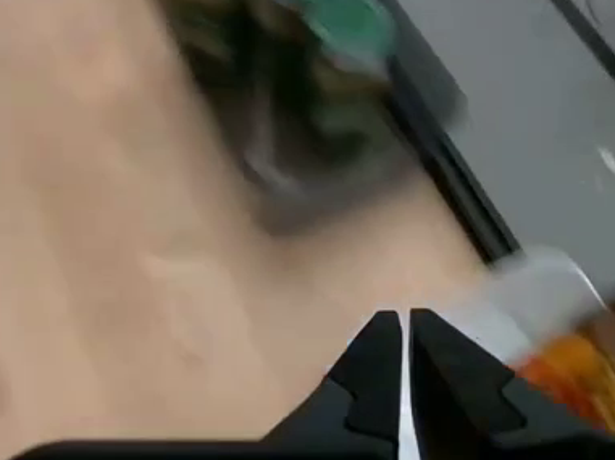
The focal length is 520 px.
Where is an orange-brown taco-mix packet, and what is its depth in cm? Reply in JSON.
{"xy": [602, 372], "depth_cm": 24.5}
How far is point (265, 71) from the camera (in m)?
0.349
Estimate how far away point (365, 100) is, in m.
0.319
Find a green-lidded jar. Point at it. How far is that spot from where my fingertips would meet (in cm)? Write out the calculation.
Where the fingertips would meet: pixel (400, 334), depth ~ 10.9 cm
Green-lidded jar: pixel (205, 26), depth ~ 33.0 cm
Forward = object depth - fingertip depth = 33.0 - 10.9 = 22.1 cm
Right of the fingertips ~ -10.2 cm
Down from the fingertips ~ -15.8 cm
Distance = sqrt(forward**2 + right**2 + down**2) = sqrt(22.1**2 + (-10.2)**2 + (-15.8)**2) = 29.0 cm
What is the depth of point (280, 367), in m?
0.317
